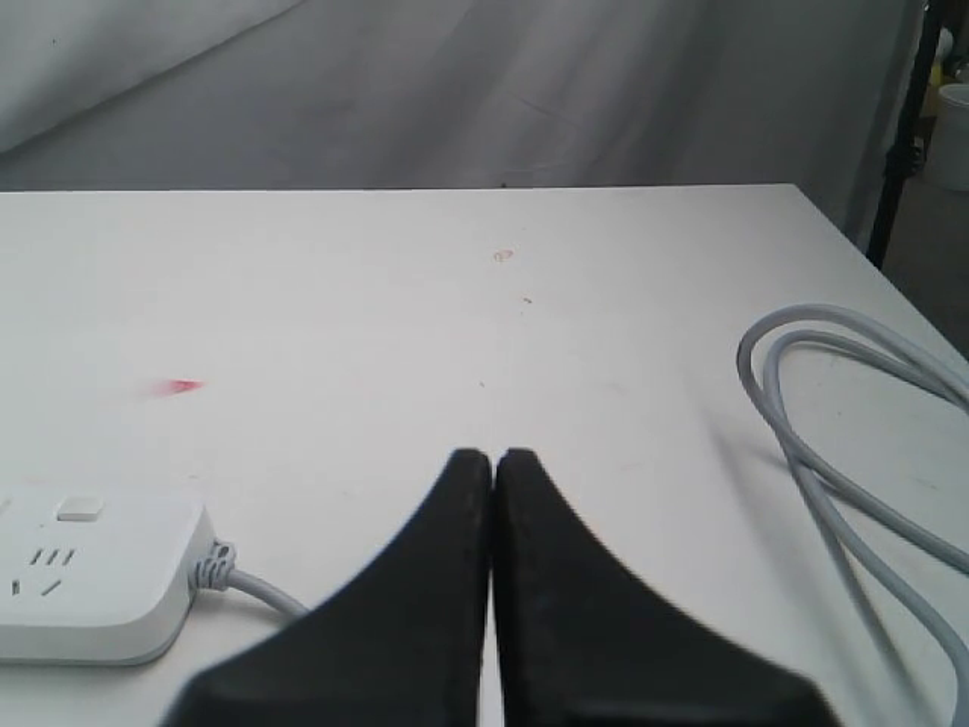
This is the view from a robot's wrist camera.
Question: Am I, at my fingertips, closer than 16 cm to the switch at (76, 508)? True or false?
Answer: False

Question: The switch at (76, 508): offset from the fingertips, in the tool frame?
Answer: Left by 17.0 cm, then down by 10.5 cm, then forward by 17.2 cm

